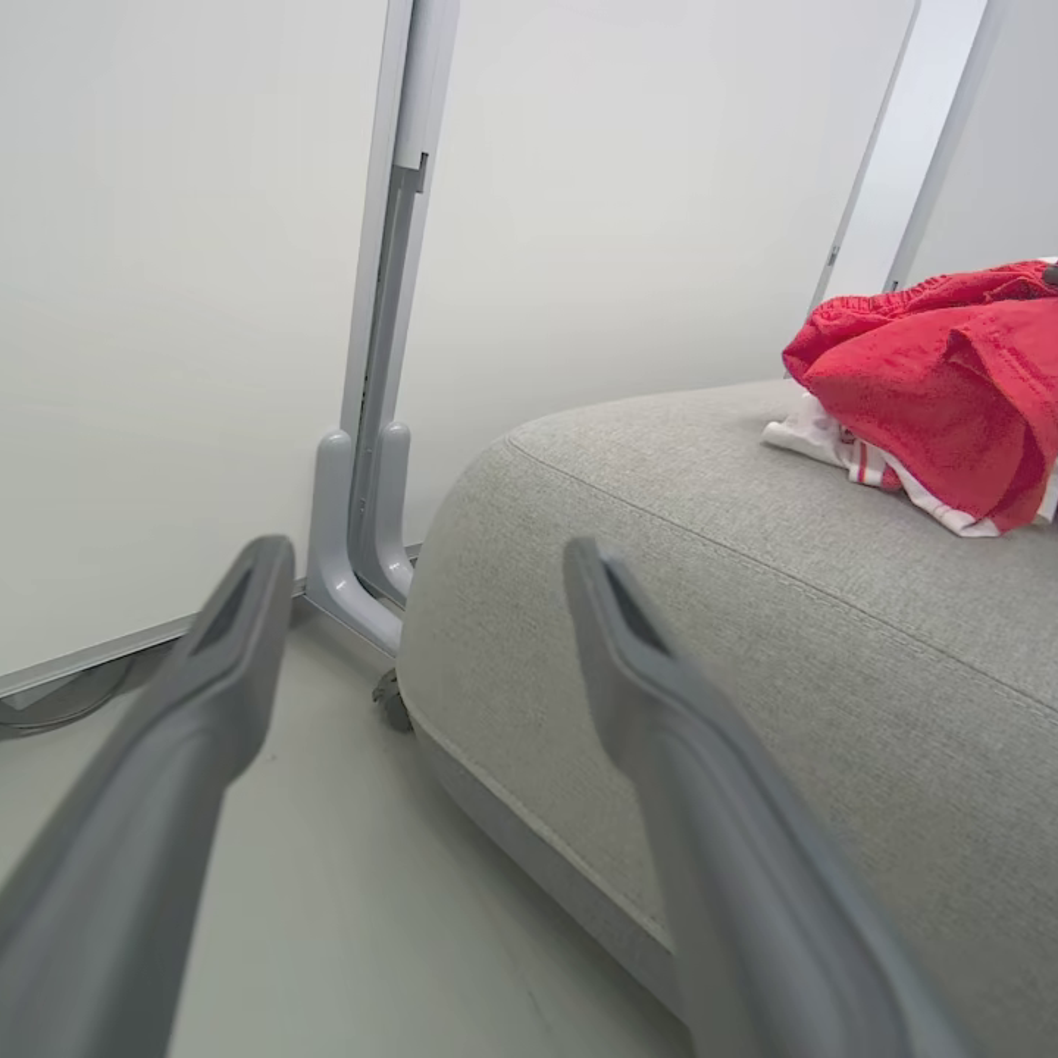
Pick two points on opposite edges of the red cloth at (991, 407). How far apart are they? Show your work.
Actual size ≈ 12.8 cm
Opposite edges: (946, 502), (1050, 286)
Size in pixels = √((1050 − 946)² + (502 − 286)²) = 240 px
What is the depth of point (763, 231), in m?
1.118
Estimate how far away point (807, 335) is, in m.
0.446
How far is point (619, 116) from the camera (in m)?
0.786
